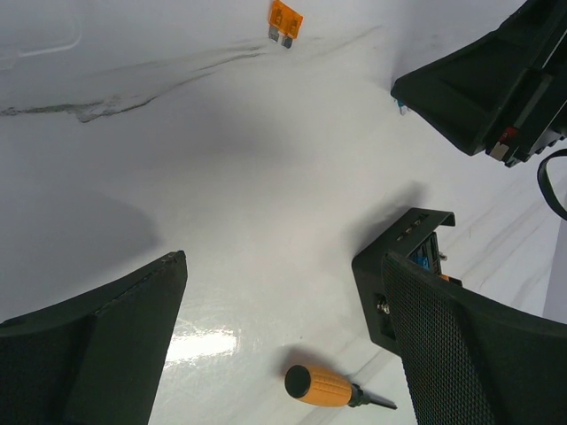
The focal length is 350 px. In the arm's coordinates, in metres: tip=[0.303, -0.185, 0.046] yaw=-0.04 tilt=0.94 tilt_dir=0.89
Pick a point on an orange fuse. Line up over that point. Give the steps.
Orange fuse: at (286, 21)
Where the gripper would land: (222, 238)
Error right in the picture ≈ 0.040 m
Error up in the picture ≈ 0.112 m
Picture right, in the arm's axes = (cos(yaw), sin(yaw)) = (cos(-0.04), sin(-0.04)) = (0.999, -0.040)
Picture up, in the arm's axes = (-sin(yaw), cos(yaw)) = (0.040, 0.999)
Move = error right · picture right + error up · picture up = 0.040 · (0.999, -0.040) + 0.112 · (0.040, 0.999) = (0.044, 0.110) m
Target = tip + move = (0.303, -0.185) + (0.044, 0.110) = (0.347, -0.075) m
Length of the move = √(0.044² + 0.110²) = 0.118 m
Lined up before moving (within 0.02 m)? 0.118 ≥ 0.02, so no
